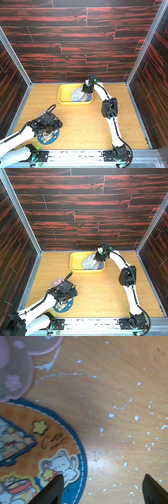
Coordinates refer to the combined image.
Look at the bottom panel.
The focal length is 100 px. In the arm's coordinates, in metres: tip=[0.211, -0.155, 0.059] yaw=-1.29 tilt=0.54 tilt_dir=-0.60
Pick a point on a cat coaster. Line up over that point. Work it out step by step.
Cat coaster: at (3, 441)
Going straight down, the gripper lands at: (84, 455)
Error right in the image ≈ -0.088 m
Error up in the image ≈ 0.031 m
Image right, in the arm's axes = (cos(yaw), sin(yaw)) = (cos(-1.29), sin(-1.29)) = (0.277, -0.961)
Image up, in the arm's axes = (-sin(yaw), cos(yaw)) = (0.961, 0.277)
Move = error right × image right + error up × image up = -0.088 × (0.277, -0.961) + 0.031 × (0.961, 0.277) = (0.005, 0.093) m
Goal = tip + move = (0.211, -0.155) + (0.005, 0.093) = (0.216, -0.062) m
Distance to move = √(0.005² + 0.093²) = 0.093 m
Lined up before moving (within 0.02 m)? 0.093 ≥ 0.02, so no
